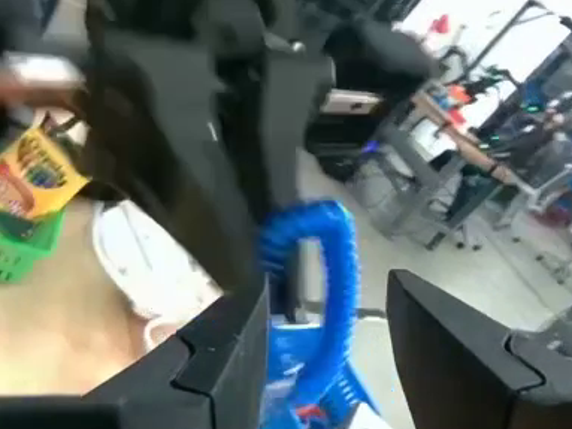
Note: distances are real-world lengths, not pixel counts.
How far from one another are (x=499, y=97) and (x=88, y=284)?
3.837 m

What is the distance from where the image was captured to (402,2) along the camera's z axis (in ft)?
15.221

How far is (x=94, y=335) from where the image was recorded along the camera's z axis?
0.413 meters

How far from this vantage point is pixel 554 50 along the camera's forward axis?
4.016m

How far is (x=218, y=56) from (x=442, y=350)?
0.120 metres

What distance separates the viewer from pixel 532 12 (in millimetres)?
3954

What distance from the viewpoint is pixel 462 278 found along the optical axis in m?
3.854

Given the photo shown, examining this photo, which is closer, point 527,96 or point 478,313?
point 478,313

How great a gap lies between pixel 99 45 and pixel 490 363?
12.4cm

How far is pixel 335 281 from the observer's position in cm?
14.0

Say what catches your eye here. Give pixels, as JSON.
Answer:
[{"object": "band", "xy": [324, 254]}]

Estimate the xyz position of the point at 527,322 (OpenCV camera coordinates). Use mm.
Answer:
(2030, 901, 4027)

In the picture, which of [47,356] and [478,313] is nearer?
[478,313]

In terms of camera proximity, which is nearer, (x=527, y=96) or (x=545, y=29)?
(x=527, y=96)

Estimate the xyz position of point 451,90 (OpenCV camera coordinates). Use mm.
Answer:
(1248, -933, 3638)

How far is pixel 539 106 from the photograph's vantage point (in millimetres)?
3661

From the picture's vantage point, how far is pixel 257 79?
0.158m

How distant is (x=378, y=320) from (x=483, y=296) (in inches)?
64.92
